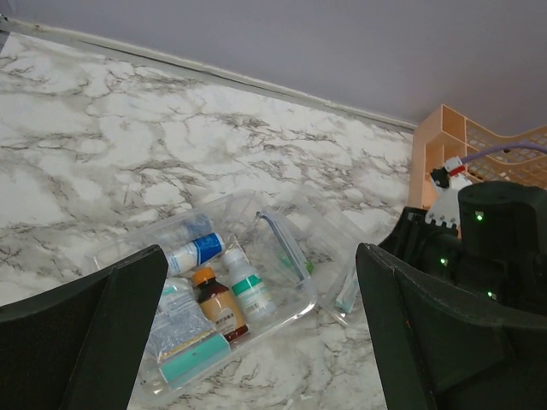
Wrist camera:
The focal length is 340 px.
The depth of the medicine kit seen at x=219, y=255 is fifty centimetres.
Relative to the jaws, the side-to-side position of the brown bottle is seven centimetres to the left.
